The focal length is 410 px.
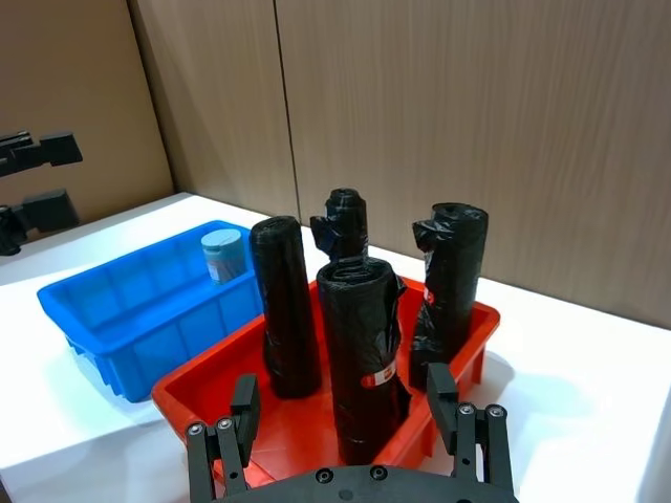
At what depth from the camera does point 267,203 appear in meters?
0.786

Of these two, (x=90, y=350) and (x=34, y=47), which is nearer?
(x=90, y=350)

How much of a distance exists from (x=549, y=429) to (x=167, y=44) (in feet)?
2.843

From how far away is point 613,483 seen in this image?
28.9 cm

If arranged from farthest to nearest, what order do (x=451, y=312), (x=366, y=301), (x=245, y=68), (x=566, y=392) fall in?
1. (x=245, y=68)
2. (x=566, y=392)
3. (x=451, y=312)
4. (x=366, y=301)

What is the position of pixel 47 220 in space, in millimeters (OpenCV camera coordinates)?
(-142, -16, 203)

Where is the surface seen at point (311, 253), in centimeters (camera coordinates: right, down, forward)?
(-3.5, 0.1, 65.6)

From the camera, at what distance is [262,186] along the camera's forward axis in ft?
2.537

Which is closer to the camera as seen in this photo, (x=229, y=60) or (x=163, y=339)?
(x=163, y=339)

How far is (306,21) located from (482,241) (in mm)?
430

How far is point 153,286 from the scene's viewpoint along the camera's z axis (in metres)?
0.539

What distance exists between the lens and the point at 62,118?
76.3 centimetres

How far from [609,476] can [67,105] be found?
37.19 inches

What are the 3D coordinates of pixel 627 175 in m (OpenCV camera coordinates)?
(0.288, -0.075, 0.401)

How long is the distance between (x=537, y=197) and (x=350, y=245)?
0.770 ft

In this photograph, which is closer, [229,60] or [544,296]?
[544,296]

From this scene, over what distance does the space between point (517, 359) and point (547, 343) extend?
0.150ft

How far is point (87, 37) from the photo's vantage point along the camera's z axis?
2.501 feet

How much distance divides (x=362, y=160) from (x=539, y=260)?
27.3 centimetres

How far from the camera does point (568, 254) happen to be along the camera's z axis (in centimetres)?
46.6

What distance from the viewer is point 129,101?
2.779 feet

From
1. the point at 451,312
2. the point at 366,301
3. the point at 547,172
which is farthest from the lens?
the point at 547,172

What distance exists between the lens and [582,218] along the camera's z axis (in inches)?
17.41
